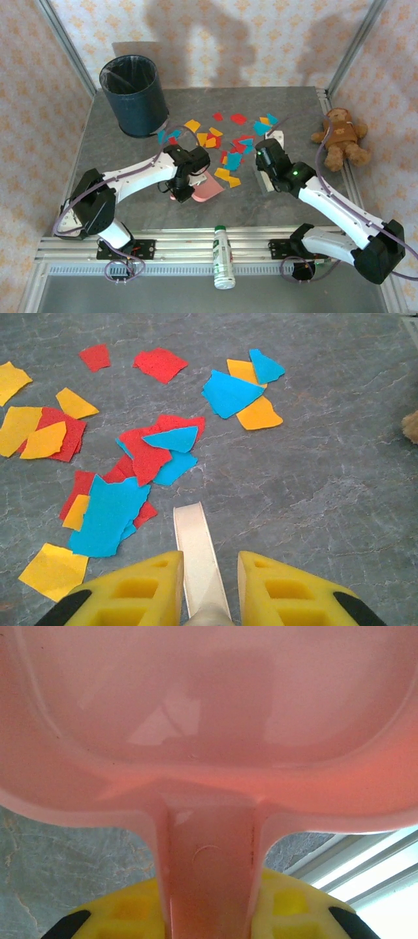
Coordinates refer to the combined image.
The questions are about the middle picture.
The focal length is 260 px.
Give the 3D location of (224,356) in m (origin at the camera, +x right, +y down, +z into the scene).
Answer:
(0.019, -0.167, 0.382)

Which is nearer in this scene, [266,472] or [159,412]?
[266,472]

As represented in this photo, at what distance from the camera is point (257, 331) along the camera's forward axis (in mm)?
408

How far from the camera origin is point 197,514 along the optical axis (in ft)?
0.579

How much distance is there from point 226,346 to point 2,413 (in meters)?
0.324

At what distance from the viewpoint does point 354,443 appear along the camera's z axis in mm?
325

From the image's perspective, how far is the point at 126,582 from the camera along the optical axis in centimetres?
7.2

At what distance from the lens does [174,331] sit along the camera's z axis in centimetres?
40.3

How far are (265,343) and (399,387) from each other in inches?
8.05

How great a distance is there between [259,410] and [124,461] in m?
0.184

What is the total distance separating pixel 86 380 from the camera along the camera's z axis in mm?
355

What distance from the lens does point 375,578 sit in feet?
0.847

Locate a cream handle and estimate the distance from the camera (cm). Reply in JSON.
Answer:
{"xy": [194, 538], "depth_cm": 16.5}

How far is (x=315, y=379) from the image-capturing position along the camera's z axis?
0.368m

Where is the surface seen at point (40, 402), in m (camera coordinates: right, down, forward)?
(-0.229, -0.086, 0.337)

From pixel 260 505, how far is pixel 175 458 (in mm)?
113

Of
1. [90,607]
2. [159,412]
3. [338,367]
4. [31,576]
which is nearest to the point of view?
[90,607]
